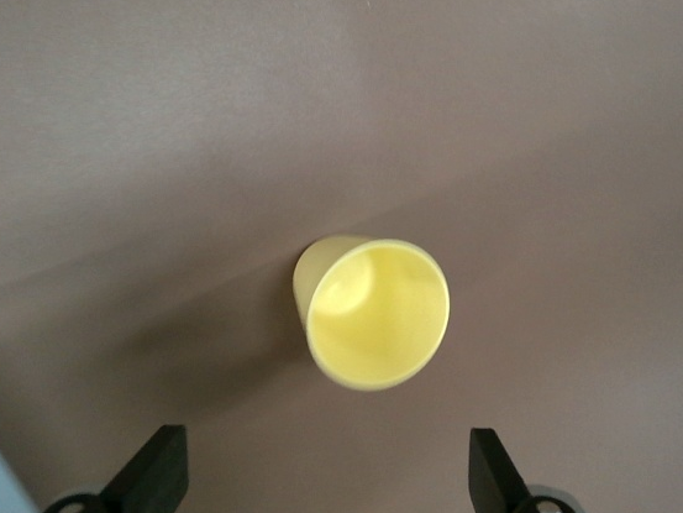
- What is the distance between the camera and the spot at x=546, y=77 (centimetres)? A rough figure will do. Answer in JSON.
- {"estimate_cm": 34}
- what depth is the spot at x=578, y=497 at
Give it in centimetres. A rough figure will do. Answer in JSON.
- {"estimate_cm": 45}
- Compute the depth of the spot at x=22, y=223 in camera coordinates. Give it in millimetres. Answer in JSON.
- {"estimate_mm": 258}
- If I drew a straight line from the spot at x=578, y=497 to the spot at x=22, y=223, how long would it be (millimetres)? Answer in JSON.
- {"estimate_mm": 507}
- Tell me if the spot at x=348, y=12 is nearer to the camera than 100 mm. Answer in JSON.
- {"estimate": false}
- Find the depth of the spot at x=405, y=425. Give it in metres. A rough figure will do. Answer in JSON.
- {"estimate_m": 0.37}
